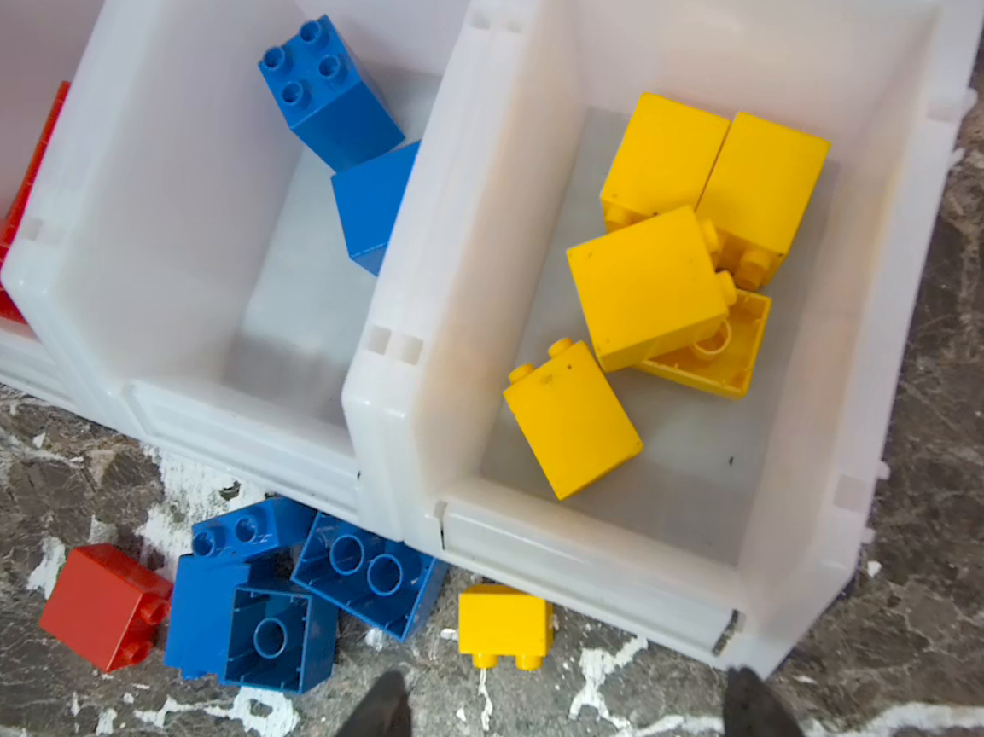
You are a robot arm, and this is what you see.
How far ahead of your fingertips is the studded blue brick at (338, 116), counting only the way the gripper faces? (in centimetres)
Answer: around 17 centimetres
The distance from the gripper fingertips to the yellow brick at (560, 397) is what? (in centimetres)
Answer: around 10 centimetres
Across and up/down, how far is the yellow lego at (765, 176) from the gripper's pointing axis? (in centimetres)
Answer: right 7 centimetres / up 6 centimetres
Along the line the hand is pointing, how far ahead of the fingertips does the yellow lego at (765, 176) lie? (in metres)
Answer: around 0.13 metres
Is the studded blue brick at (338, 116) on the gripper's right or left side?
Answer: left
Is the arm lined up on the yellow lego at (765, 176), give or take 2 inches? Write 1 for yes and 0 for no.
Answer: 0
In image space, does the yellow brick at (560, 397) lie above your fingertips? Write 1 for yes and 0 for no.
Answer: 1
